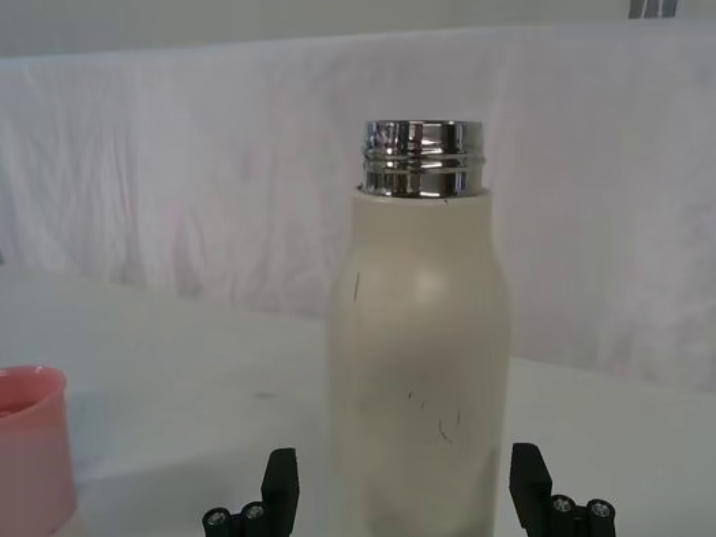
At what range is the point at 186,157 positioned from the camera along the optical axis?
71.6 cm

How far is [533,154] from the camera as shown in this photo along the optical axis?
509mm

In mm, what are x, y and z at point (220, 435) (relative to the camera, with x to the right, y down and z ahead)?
(-101, 123, 396)

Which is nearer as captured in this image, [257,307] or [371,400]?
[371,400]

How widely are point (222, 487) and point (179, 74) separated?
0.539 m

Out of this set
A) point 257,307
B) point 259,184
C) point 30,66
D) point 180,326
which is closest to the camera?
point 180,326

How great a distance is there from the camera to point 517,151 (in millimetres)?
515

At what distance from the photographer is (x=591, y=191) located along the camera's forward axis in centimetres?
49.4

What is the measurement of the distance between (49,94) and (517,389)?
768 millimetres

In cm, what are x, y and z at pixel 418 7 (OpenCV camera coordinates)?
(8.4, -36.4, 75.6)

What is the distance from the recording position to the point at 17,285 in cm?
79.6

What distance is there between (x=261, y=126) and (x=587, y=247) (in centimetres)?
39.3

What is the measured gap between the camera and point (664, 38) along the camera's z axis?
443 millimetres

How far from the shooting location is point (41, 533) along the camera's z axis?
29.8 cm

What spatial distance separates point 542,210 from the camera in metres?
0.518

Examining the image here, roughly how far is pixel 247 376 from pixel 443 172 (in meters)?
0.370

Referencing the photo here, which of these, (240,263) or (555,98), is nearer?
(555,98)

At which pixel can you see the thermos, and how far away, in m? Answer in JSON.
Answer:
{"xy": [416, 375], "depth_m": 0.163}
